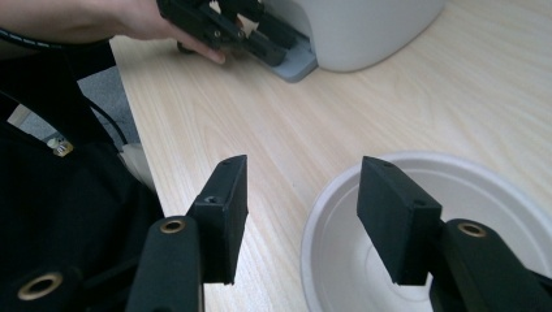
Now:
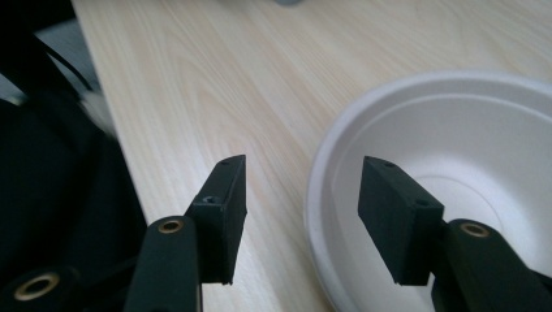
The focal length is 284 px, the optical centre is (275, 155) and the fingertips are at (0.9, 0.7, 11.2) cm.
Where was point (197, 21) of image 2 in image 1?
[220, 96]
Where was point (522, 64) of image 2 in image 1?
[477, 135]
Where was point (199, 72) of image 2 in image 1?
[221, 138]
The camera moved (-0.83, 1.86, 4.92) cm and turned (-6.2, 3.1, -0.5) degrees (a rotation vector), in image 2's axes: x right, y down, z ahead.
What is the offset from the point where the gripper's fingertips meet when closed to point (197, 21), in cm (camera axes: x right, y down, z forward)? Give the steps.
Same point in image 1: (220, 96)
Lens distortion: small
With the camera's turn undone = (220, 96) rotated by (6.2, -3.1, 0.5) degrees = (203, 62)
Parallax in y = 62 − 21 = 41 px
Pixels from centre = 62 − 155 = -93 px
Depth = (focal length × move down − pixels from centre × move ahead) / parallax = (284 × 1.86 − (-93) × 4.92) / 41 = (528.24 − (-457.56)) / 41 = 985.8 / 41 = 24.0 cm
Right of the camera ≈ -6.7 cm
Down from the camera ≈ -11.5 cm
Offset = (right, down, depth) − fingertips = (-6.7, -11.5, 24.0) − (0.9, 0.7, 11.2) = (-7.6, -12.2, 12.8) cm
Between the fingers? no
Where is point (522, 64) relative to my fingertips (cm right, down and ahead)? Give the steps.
Same point in image 1: (477, 135)
Lens distortion: small
With the camera's turn undone = (477, 135) rotated by (6.2, -3.1, 0.5) degrees = (457, 107)
Parallax in x = 457 − 522 = -65 px
Pixels from centre = 457 − 275 = 182 px
Depth = (focal length × move right − pixels from centre × move ahead) / parallax = (284 × (-0.83) − 182 × 4.92) / (-65) = (-235.72 − 895.44) / (-65) = -1131.16 / (-65) = 17.4 cm
Right of the camera ≈ 15.3 cm
Down from the camera ≈ -5.7 cm
Offset = (right, down, depth) − fingertips = (15.3, -5.7, 17.4) − (0.9, 0.7, 11.2) = (14.4, -6.4, 6.2) cm
Between the fingers? no
